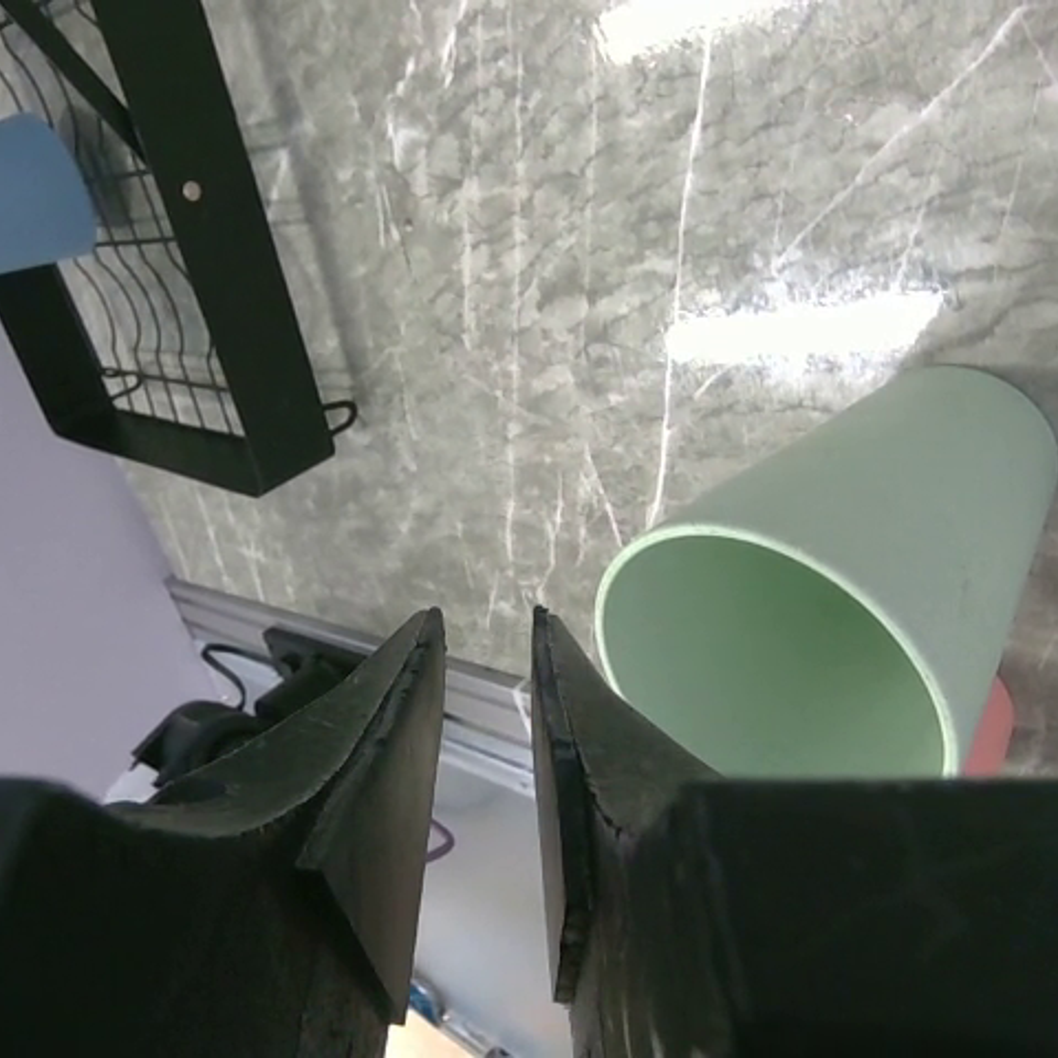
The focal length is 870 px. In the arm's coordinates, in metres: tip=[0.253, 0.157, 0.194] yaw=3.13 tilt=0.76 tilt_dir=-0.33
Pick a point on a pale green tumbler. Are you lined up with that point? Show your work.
Pale green tumbler: at (810, 627)
Spot straight below the gripper: (916, 306)
Gap right in the image ≈ 0.018 m (measured in the arm's xy plane; from this camera angle, the point appears left of the landing spot)
Gap up in the image ≈ -0.069 m
Image right, in the arm's axes = (cos(yaw), sin(yaw)) = (cos(3.13), sin(3.13)) = (-1.000, 0.012)
Image up, in the arm's axes = (-sin(yaw), cos(yaw)) = (-0.012, -1.000)
Move = gap right * image right + gap up * image up = 0.018 * (-1.000, 0.012) + (-0.069) * (-0.012, -1.000) = (-0.017, 0.069) m
Goal = tip + move = (0.253, 0.157) + (-0.017, 0.069) = (0.236, 0.226) m
Distance to move = sqrt((-0.017)^2 + 0.069^2) = 0.071 m
Lined up (within 0.02 m)? 0.071 >= 0.02, so no
